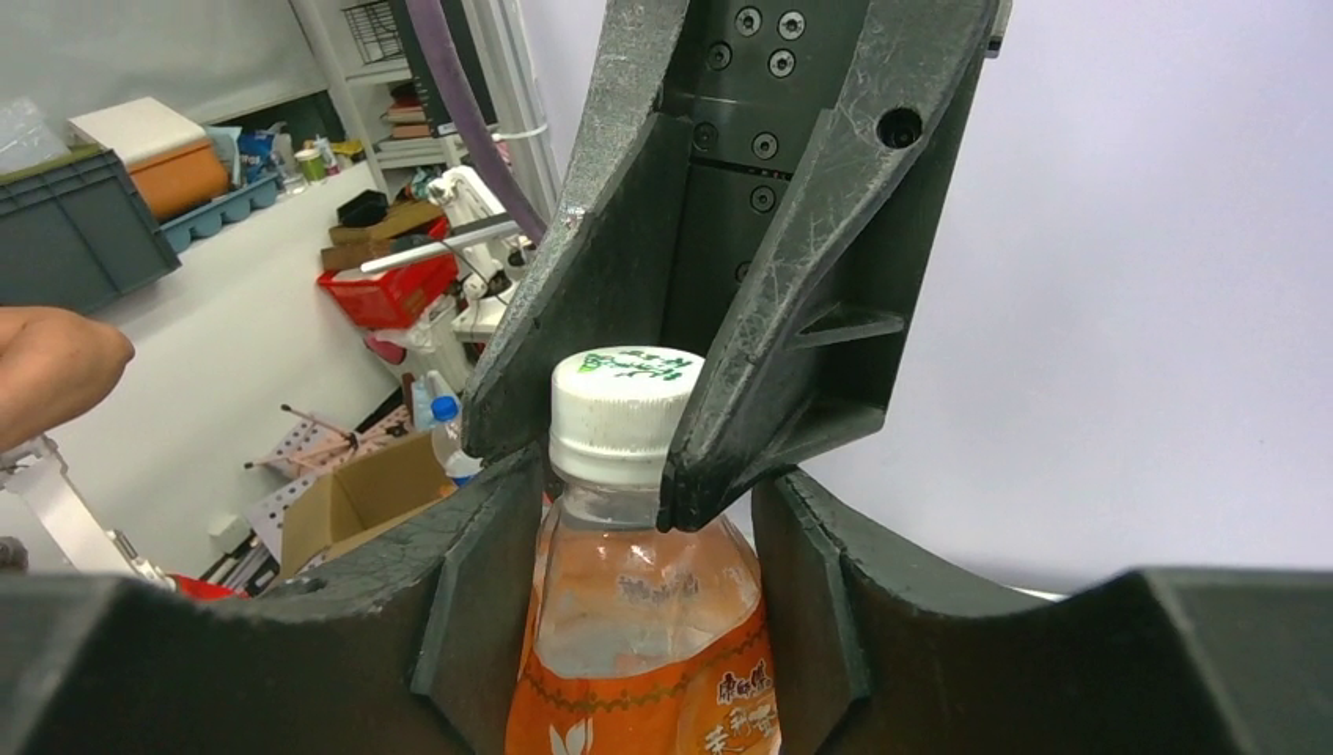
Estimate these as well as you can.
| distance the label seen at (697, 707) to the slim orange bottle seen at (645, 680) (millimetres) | 10 |
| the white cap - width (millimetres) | 21 |
